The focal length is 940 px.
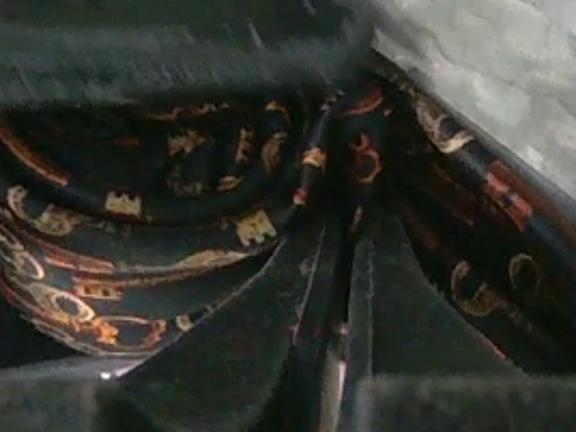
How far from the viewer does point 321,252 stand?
4.65 inches

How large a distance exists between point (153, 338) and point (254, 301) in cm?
5.5

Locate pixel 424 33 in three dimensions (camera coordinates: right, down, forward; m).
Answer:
(0.019, -0.025, 0.126)

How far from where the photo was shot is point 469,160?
12.7cm

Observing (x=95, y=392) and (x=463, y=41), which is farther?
(x=463, y=41)

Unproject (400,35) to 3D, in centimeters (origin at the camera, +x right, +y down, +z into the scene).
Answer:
(1.6, -2.6, 12.9)

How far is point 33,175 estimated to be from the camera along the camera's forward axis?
0.144 metres

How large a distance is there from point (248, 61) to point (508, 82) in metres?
0.034

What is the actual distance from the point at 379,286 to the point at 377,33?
0.141ft

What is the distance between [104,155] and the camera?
144mm

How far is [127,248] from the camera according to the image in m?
0.142

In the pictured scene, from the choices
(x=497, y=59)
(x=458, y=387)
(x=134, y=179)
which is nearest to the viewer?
(x=458, y=387)

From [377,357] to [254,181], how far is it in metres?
0.057

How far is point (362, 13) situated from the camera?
132 mm

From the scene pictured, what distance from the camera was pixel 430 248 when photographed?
14.1 cm

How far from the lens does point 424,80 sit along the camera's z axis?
0.131m

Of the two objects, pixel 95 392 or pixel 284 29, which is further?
pixel 284 29

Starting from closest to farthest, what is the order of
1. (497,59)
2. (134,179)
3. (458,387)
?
(458,387) → (497,59) → (134,179)

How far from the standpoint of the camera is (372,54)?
0.440 ft

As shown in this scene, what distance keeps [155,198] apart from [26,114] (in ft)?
0.084

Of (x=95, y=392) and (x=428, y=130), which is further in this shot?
(x=428, y=130)

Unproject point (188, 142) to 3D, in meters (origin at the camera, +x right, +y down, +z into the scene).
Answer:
(-0.015, -0.011, 0.144)
